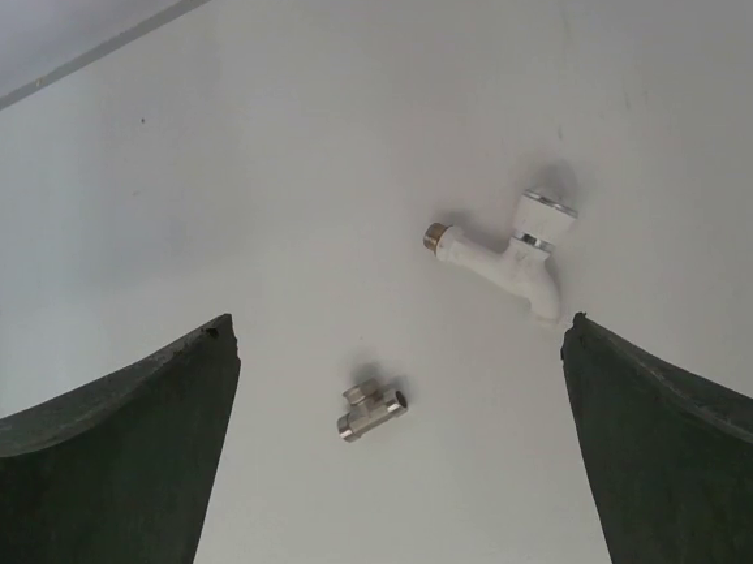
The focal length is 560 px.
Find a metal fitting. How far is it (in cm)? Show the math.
Pixel: (377, 404)
Edge pixels: (355, 385), (377, 425)
Apparent span = √((377 - 355)² + (425 - 385)²) = 46 px
Real span ≈ 3.3 cm
Depth = focal length × real span / apparent span = 560 × 3.3 / 46 = 40.2 cm
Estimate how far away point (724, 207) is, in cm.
35.1
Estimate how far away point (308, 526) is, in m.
0.42
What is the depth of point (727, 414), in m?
0.08
